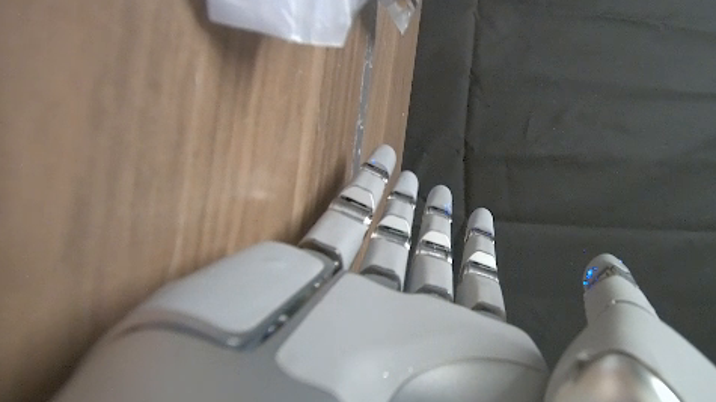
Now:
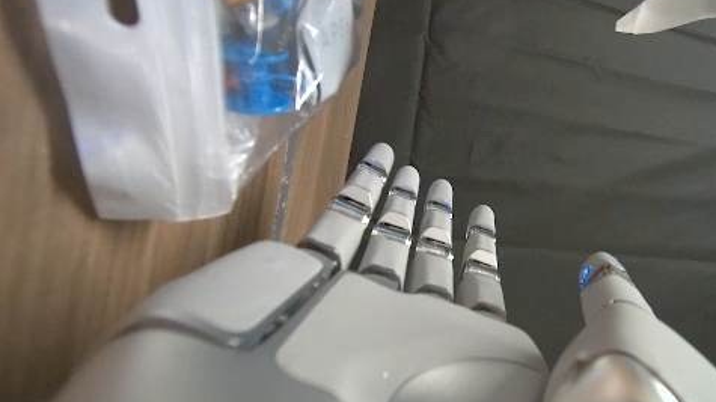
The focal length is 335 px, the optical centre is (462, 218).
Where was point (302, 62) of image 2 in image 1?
out of view
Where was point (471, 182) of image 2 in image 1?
[527, 159]
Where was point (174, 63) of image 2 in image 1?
out of view
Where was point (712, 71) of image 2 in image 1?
out of view
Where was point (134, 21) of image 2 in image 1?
out of view
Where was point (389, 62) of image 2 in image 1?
[439, 41]
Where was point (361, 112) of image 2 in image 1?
[413, 94]
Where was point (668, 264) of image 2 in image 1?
out of view
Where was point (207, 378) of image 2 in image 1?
on the gripper
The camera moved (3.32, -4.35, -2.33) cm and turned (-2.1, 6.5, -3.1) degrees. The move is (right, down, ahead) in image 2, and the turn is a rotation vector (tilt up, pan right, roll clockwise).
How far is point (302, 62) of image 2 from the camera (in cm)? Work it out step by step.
In image 1: out of view, so can't triangulate
Depth ≈ 10.5 cm
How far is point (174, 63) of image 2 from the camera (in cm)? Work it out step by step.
In image 1: out of view, so can't triangulate
Depth ≈ 7.7 cm
